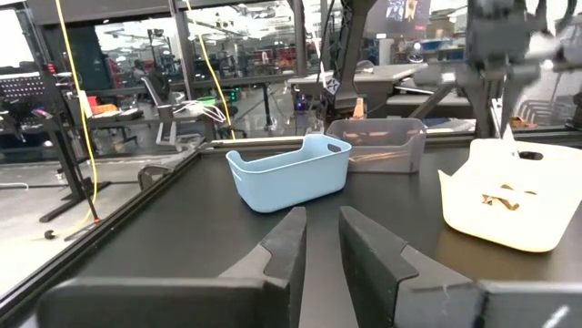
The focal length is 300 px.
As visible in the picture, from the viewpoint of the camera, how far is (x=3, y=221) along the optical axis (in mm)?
2430

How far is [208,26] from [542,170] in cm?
363.1

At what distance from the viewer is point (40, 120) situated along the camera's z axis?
6.656ft

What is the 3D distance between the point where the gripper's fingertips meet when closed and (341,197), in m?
0.421

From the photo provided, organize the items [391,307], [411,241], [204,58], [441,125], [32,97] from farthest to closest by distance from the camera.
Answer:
[204,58]
[32,97]
[441,125]
[411,241]
[391,307]

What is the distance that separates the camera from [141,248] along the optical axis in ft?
1.391

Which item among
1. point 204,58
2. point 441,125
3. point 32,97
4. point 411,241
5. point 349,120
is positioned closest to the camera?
point 411,241

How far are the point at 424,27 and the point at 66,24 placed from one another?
393.2 cm

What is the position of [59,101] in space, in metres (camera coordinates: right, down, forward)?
(-1.578, -0.441, 1.961)

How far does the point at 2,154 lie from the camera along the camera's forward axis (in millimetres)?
3748

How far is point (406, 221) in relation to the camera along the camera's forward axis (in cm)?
43.4

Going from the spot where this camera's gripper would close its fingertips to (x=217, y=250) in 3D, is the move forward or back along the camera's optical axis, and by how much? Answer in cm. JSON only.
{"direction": "forward", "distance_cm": 29.7}

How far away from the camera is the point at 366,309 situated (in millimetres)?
77

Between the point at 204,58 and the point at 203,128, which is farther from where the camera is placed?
the point at 204,58

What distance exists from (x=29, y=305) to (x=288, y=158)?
17.09 inches

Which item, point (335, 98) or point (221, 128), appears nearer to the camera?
point (335, 98)

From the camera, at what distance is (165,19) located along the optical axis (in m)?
3.341

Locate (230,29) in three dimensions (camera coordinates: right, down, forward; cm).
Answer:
(-73.3, -159.3, 339.7)

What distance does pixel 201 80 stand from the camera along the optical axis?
138.16 inches

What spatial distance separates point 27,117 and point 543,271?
2.778 meters

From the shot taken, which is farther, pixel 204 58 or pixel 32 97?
pixel 204 58

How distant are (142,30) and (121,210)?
3639 mm

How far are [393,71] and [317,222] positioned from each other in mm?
945

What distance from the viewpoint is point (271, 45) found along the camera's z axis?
3.436 meters

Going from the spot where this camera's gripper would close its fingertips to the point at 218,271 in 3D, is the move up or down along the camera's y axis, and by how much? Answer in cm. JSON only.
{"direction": "down", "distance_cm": 11.1}

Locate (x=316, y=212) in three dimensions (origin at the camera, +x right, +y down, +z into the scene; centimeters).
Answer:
(3.6, 7.4, 48.0)

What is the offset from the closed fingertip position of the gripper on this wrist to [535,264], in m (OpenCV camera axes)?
(0.262, 0.091, 0.218)
